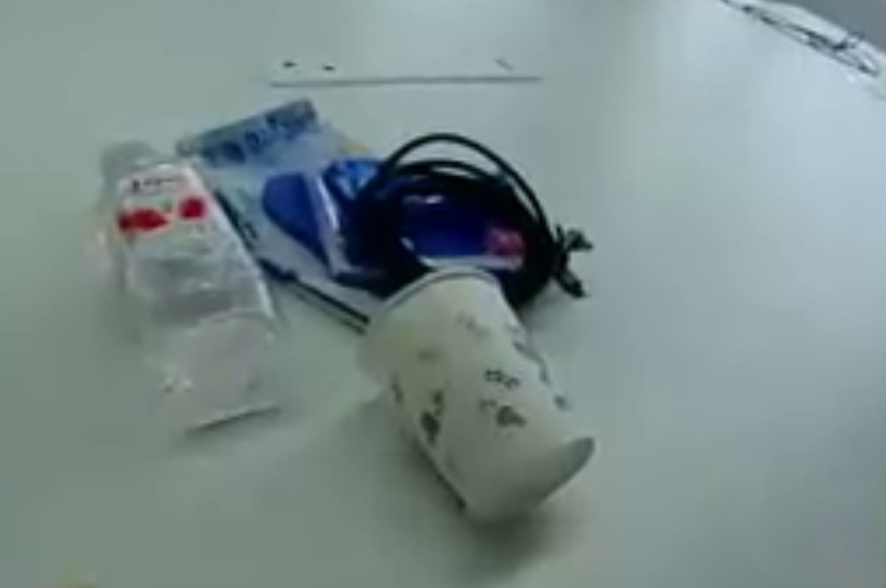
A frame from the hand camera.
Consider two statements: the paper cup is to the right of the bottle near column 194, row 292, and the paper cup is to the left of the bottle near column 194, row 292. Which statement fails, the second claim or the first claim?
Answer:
The second claim
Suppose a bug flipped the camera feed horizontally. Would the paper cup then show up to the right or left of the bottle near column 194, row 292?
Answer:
Left
